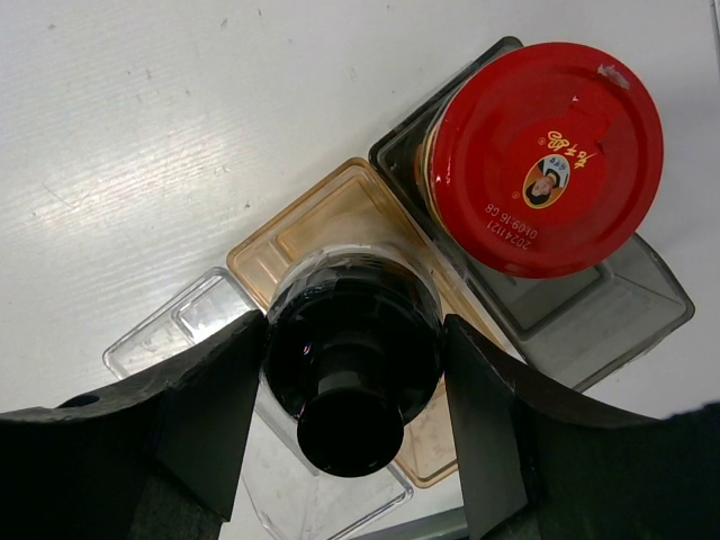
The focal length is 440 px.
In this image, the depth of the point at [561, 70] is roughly 0.116 m.
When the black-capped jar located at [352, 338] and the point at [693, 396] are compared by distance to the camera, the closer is the black-capped jar located at [352, 338].
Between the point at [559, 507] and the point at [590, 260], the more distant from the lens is the point at [590, 260].
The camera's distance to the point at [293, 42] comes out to 0.239 m.
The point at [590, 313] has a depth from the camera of 0.261 m.
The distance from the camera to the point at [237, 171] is 0.255 m.
